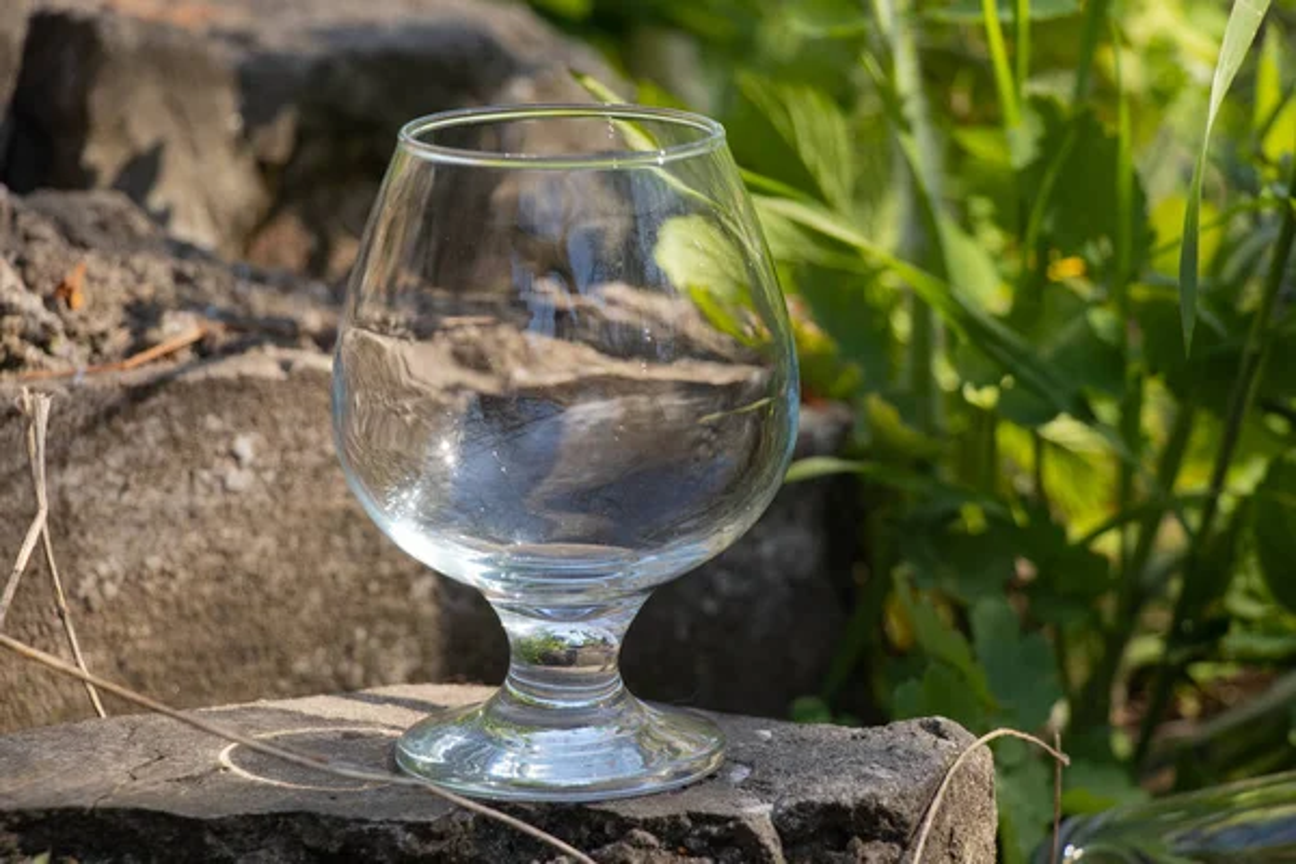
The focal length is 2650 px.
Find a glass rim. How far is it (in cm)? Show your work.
Location: (562, 158)
Opposite edges: (398, 137), (722, 137)
Span in the image = 722 - 398 = 324 px
Actual span ~ 5.7 cm
Depth = focal length * actual span / span in the image = 2650 * 5.7 / 324 = 46.6 cm
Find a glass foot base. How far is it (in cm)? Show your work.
Location: (560, 750)
Opposite edges: (396, 750), (720, 746)
Span in the image = sqrt((720 - 396)**2 + (750 - 746)**2) = 324 px
Actual span ~ 5.9 cm
Depth = focal length * actual span / span in the image = 2650 * 5.9 / 324 = 48.3 cm
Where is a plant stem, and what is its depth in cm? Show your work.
Location: (1132, 579)
Opposite edges: (1089, 726), (1189, 402)
Span in the image = sqrt((1189 - 1089)**2 + (726 - 402)**2) = 339 px
Actual span ~ 8.9 cm
Depth = focal length * actual span / span in the image = 2650 * 8.9 / 339 = 69.6 cm
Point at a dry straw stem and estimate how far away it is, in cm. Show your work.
Location: (130, 359)
Opposite edges: (18, 379), (212, 329)
Span in the image = sqrt((212 - 18)**2 + (379 - 329)**2) = 200 px
Actual span ~ 4.6 cm
Depth = focal length * actual span / span in the image = 2650 * 4.6 / 200 = 60.9 cm
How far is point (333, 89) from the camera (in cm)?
80.0
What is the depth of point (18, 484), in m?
0.56
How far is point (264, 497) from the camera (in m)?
0.59
